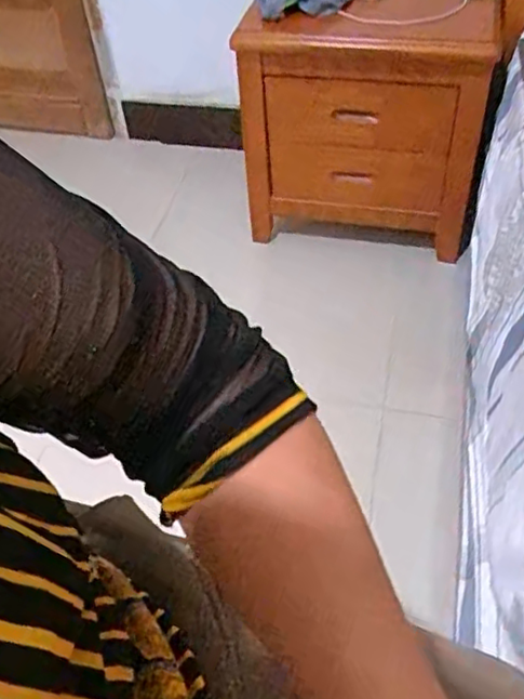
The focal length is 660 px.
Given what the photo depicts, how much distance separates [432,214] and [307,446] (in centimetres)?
124.1

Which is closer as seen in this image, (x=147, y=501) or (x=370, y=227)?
(x=147, y=501)

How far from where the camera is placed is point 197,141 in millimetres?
1895

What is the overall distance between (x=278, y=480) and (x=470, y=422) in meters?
0.66

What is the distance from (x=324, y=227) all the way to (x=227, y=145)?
0.44 meters

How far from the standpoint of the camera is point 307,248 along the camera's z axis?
167.9 centimetres

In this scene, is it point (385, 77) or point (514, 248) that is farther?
point (385, 77)

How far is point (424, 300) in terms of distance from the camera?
1.59 meters

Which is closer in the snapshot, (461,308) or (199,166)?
(461,308)

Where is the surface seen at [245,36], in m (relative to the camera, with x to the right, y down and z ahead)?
(-0.031, -0.608, 1.260)

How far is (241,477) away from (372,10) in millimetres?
1248

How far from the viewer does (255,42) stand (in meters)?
1.30

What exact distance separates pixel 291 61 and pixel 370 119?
194mm

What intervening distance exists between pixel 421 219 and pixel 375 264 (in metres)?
0.19

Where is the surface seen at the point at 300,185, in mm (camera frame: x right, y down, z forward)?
(89, -372, 1490)

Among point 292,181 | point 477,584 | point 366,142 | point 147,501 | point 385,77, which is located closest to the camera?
point 147,501

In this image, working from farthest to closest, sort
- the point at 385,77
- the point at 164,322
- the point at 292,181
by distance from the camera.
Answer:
the point at 292,181
the point at 385,77
the point at 164,322

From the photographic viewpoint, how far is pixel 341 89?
1284 mm

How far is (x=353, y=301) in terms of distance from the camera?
1698 millimetres

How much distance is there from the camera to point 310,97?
4.385 ft

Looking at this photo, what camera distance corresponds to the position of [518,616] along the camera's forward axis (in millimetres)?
573

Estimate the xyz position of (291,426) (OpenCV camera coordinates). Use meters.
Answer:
(0.013, 0.035, 0.300)

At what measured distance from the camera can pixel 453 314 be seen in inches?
61.67
